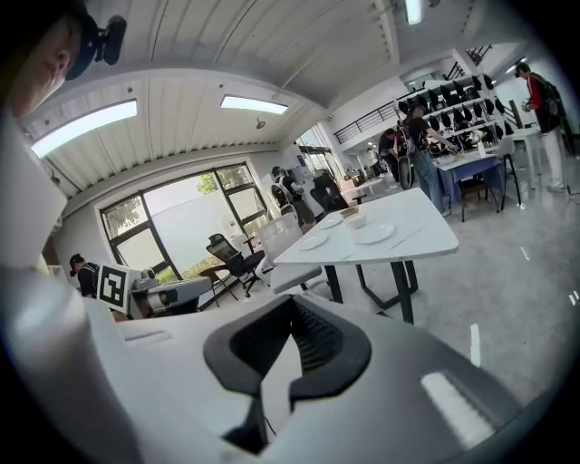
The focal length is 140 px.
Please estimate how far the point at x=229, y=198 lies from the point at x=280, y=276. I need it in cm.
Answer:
267.2
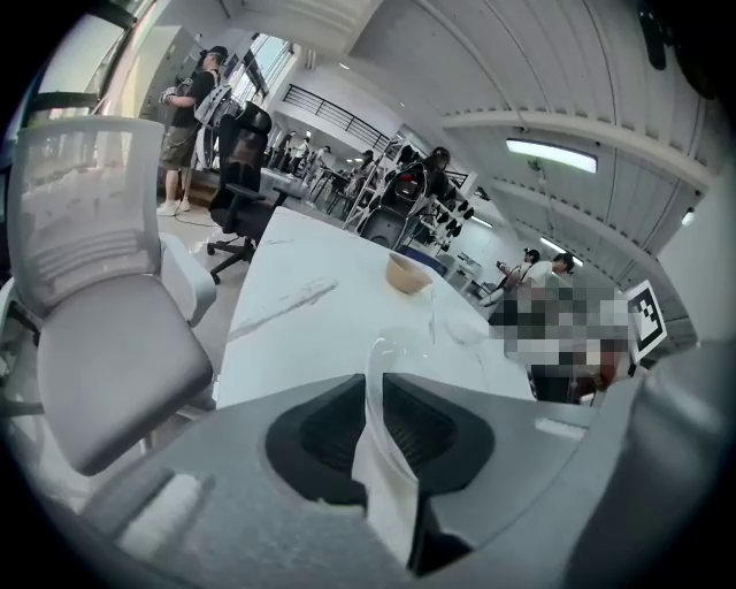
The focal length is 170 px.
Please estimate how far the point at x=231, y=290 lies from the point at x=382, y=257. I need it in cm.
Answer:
110.4
